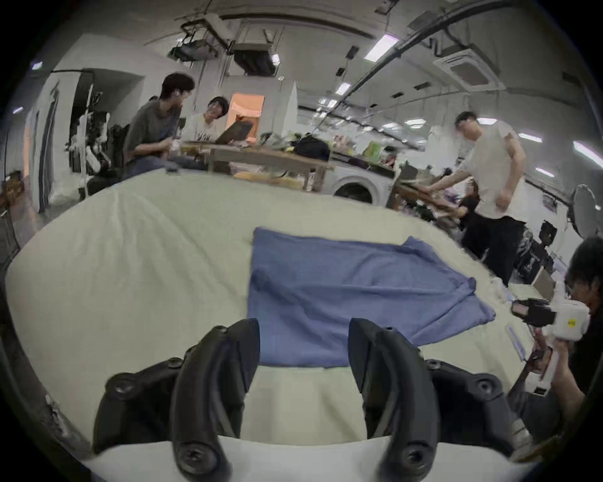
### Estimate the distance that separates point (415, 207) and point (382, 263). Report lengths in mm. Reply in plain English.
Straight-line distance, point (415, 207) to point (382, 263): 1386 mm.

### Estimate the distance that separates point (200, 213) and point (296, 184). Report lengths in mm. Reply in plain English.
Straight-line distance, point (200, 213) to point (296, 184): 1118 mm.

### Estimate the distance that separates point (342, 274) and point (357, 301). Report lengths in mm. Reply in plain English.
Straight-line distance, point (342, 274) to point (357, 301): 72 mm.

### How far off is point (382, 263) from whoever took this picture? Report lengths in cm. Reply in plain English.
The depth of point (382, 263) is 42.3 cm.

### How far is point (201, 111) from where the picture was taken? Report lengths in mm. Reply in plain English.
From the lens, point (201, 111) is about 3954 mm away.

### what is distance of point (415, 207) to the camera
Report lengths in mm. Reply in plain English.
From the lens, point (415, 207) is about 1446 mm away.

